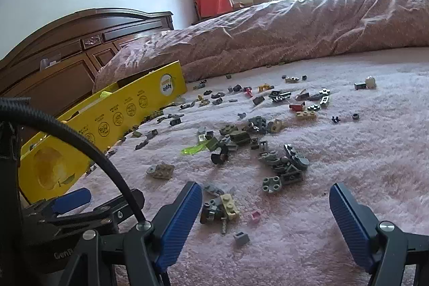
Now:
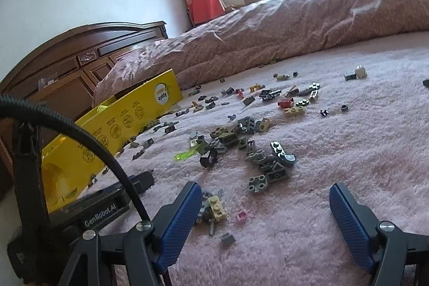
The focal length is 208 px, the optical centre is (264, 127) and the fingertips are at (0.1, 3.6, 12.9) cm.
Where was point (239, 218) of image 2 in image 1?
[253, 218]
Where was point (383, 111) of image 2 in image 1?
[393, 123]
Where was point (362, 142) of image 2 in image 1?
[373, 151]
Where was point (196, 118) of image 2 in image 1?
[203, 113]
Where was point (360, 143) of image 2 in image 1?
[371, 152]
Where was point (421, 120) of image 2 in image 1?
[428, 135]
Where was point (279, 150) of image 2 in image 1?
[293, 152]
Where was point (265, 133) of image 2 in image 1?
[277, 134]
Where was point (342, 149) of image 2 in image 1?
[354, 156]
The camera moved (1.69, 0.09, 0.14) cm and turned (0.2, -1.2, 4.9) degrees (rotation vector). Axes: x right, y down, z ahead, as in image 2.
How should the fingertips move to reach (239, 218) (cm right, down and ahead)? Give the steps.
In image 1: (253, 218)
Lens distortion: small
Corrected for the turn = (253, 218) rotated by (-0.2, 1.2, -4.9) degrees = (265, 219)
Shift in x = 265 - 239 = 26 px
Pixels from centre = 265 - 264 = 1 px
Depth = (focal length × move right - pixels from centre × move ahead) / shift = (208 × 1.69 - 1 × 0.14) / 26 = (351.52 - 0.14) / 26 = 351.38 / 26 = 13.5 cm
Right of the camera ≈ -1.7 cm
Down from the camera ≈ 6.4 cm
Offset = (right, down, depth) - fingertips = (-1.7, 6.4, 13.5) - (0.1, 3.6, 12.9) = (-1.8, 2.8, 0.6) cm
Is that point where the fingertips would close? no
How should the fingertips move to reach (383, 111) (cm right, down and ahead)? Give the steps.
In image 1: (393, 123)
Lens distortion: too large to triangulate
Depth ≈ 17.1 cm
Right of the camera ≈ 11.1 cm
Down from the camera ≈ -1.5 cm
Offset = (right, down, depth) - fingertips = (11.1, -1.5, 17.1) - (0.1, 3.6, 12.9) = (11.0, -5.1, 4.2) cm
Is that point where the fingertips would close? no
